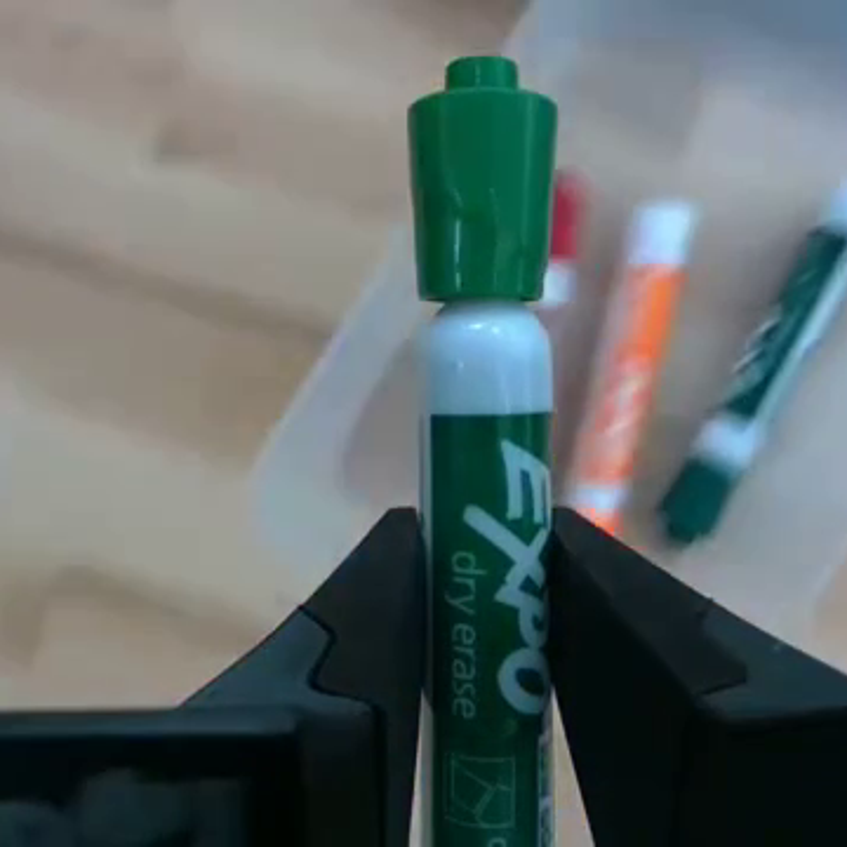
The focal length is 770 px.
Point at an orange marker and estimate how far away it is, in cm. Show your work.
Pixel: (643, 307)
Edges: (598, 355), (660, 371)
Span in the image = √((660 - 598)² + (371 - 355)²) = 64 px
Actual span ≈ 1.9 cm
Depth = focal length · actual span / span in the image = 770 · 1.9 / 64 = 22.9 cm
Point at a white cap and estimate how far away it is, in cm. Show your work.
Pixel: (664, 222)
Edges: (662, 201), (662, 264)
Span in the image = 264 - 201 = 63 px
Actual span ≈ 1.9 cm
Depth = focal length · actual span / span in the image = 770 · 1.9 / 63 = 23.2 cm
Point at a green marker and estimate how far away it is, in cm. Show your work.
Pixel: (481, 125)
Edges: (424, 451), (547, 451)
Span in the image = 547 - 424 = 123 px
Actual span ≈ 1.5 cm
Depth = focal length · actual span / span in the image = 770 · 1.5 / 123 = 9.4 cm
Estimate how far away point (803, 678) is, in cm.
6.3
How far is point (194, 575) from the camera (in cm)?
24.6
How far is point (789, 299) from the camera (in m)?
0.226
